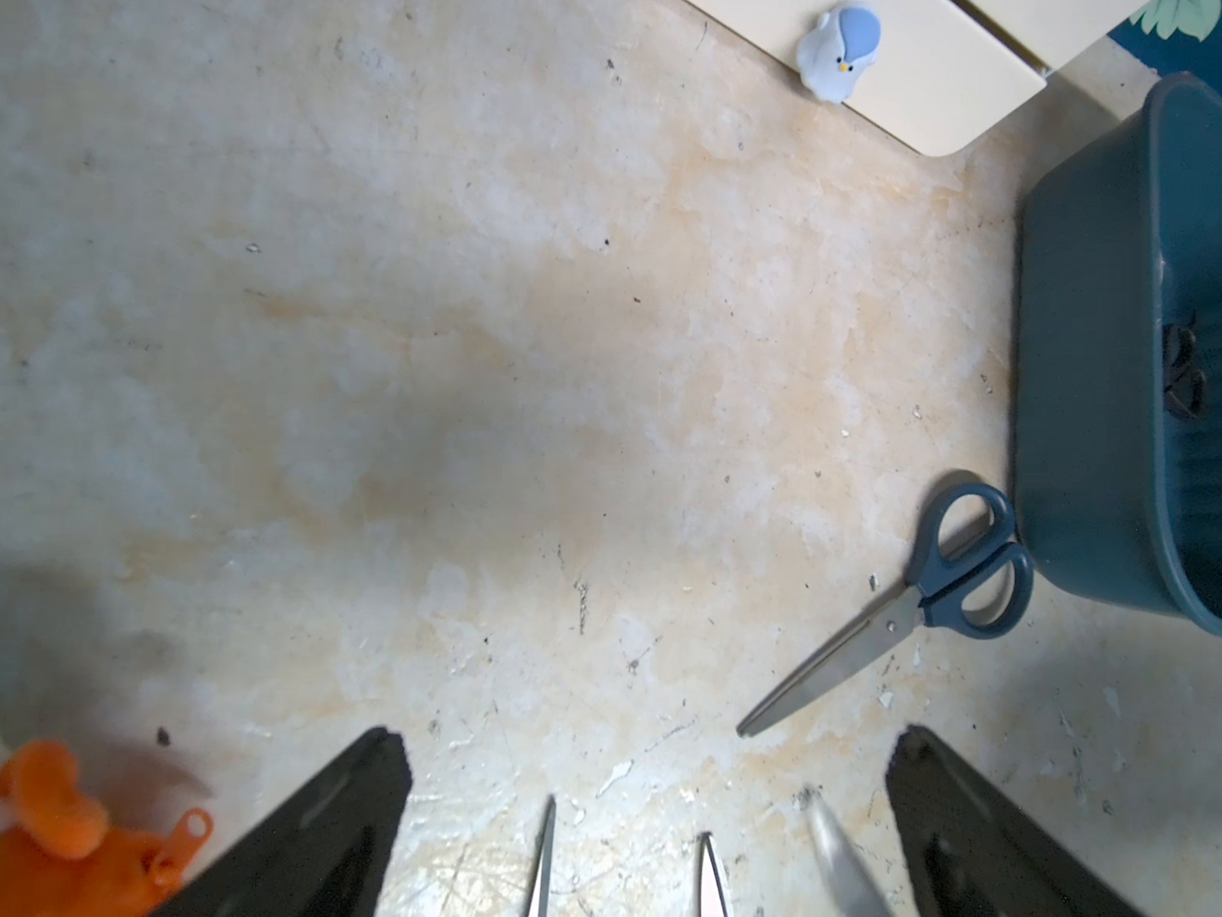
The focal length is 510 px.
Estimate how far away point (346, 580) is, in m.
0.150
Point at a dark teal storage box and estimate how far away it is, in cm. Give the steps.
Location: (1131, 463)
Endpoints: (1149, 95), (1186, 617)
Span in the image = √((1186 - 1149)² + (617 - 95)²) = 523 px
Real span ≈ 21.0 cm
Depth = focal length · real span / span in the image = 510 · 21.0 / 523 = 20.5 cm
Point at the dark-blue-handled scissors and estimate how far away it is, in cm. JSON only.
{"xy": [937, 587], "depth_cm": 22.4}
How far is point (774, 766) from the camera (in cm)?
19.5
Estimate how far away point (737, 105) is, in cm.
22.3
